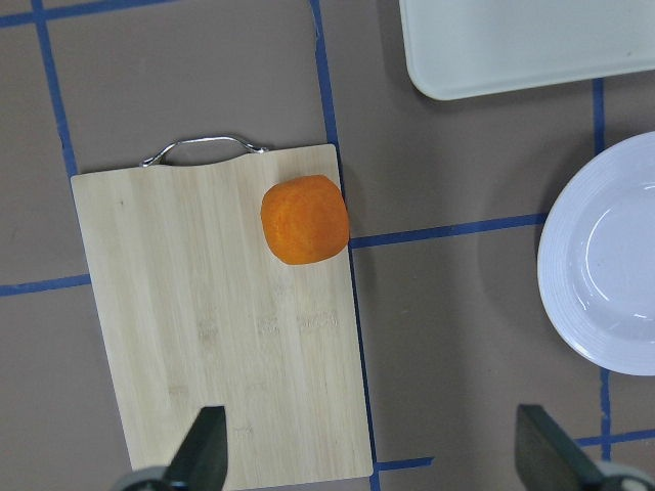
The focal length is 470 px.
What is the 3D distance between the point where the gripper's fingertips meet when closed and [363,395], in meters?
0.32

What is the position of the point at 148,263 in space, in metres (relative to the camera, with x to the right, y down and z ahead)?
(-0.168, 0.015, 0.440)

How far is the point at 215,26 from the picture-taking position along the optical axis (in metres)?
0.41

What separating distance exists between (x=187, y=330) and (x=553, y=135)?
383 millimetres

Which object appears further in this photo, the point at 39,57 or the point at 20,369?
the point at 20,369

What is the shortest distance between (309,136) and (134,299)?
0.22m

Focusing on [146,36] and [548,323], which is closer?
[146,36]

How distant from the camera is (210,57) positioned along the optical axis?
1.367 ft

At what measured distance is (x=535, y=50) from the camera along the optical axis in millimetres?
413

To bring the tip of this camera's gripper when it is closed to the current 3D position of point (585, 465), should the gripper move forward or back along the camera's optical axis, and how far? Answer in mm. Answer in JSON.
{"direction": "back", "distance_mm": 49}

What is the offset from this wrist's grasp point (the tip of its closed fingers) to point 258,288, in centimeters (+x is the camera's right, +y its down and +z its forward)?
(-8.0, -1.8, 28.3)

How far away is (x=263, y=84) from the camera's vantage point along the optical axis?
421 mm

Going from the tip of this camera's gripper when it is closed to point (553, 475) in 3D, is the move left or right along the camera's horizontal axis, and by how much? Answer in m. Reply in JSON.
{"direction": "right", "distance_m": 0.045}

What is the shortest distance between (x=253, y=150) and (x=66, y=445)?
1.177ft

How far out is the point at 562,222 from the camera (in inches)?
16.25

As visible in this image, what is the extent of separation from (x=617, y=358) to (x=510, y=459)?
15.0 cm

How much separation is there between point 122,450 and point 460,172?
435mm

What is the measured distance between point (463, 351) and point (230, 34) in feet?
1.20

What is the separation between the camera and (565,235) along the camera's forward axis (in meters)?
0.42

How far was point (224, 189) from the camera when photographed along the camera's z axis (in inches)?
16.81

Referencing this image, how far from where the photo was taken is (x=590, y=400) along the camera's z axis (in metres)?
0.48

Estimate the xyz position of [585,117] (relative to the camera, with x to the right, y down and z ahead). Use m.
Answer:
(0.230, -0.117, 0.426)

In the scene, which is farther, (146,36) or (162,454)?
(162,454)

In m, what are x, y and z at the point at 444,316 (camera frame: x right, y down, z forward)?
(0.111, 0.067, 0.460)

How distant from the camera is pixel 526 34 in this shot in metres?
0.41
